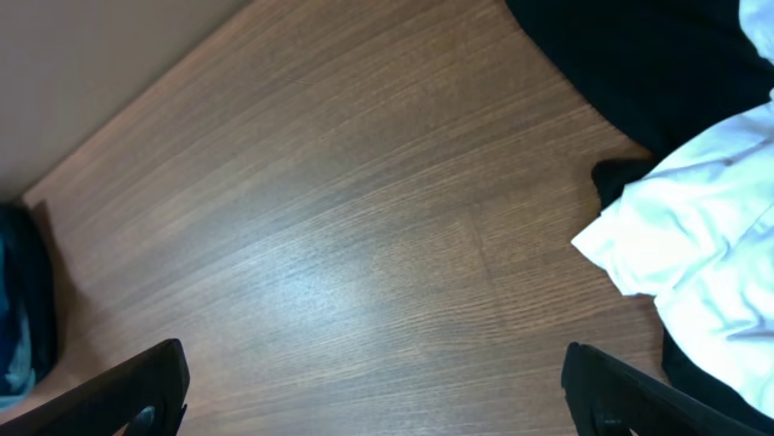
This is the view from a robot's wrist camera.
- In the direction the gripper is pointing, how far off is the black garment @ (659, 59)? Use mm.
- 193 mm in the pointing direction.
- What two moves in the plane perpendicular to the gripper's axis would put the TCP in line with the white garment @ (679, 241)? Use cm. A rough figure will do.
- Move the gripper 18 cm to the right and 4 cm down.
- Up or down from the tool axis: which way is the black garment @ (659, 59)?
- In the gripper's own frame, the vertical direction toward the black garment @ (659, 59) is up.
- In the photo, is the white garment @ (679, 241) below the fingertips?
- No.
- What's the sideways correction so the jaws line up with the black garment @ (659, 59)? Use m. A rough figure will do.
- 0.17 m to the right.
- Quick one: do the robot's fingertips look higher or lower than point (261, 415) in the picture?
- The robot's fingertips are higher in the picture.
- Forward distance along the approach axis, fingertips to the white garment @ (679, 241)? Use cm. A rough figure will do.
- About 14 cm.
